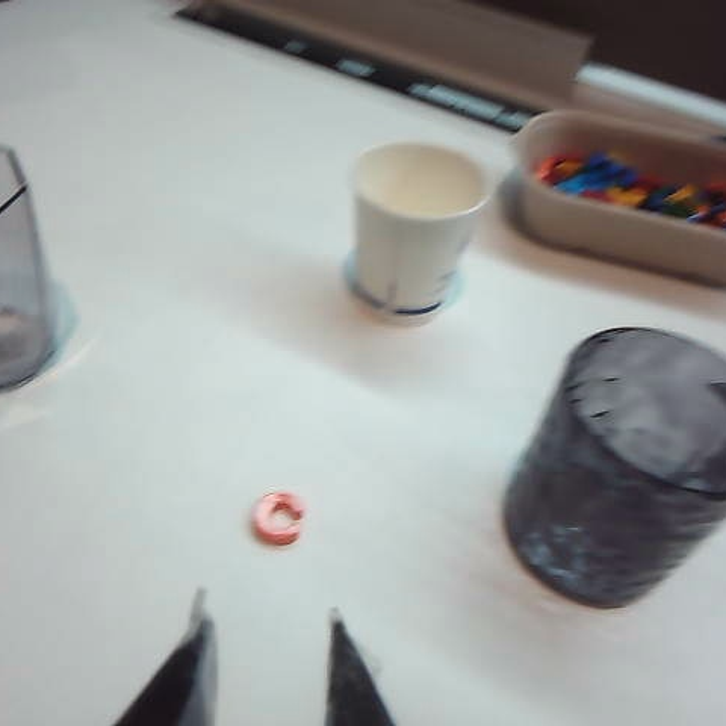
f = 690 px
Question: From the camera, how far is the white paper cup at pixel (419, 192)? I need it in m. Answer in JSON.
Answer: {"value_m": 0.395}

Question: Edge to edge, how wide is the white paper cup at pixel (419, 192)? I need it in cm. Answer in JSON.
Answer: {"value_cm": 6.1}

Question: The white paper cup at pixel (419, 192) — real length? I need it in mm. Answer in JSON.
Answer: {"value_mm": 99}

